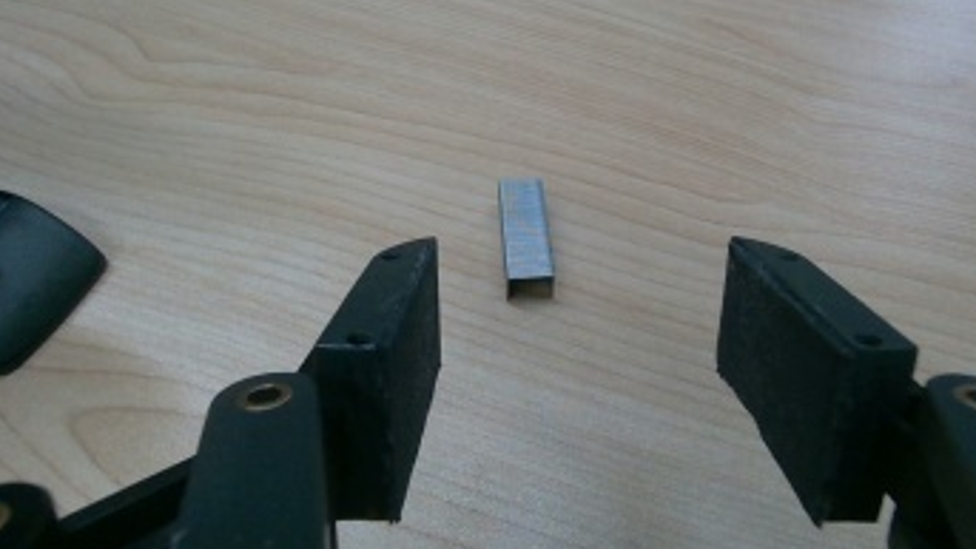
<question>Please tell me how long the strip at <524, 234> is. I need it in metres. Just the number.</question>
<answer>0.035</answer>
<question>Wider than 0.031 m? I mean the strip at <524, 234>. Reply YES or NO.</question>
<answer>NO.</answer>
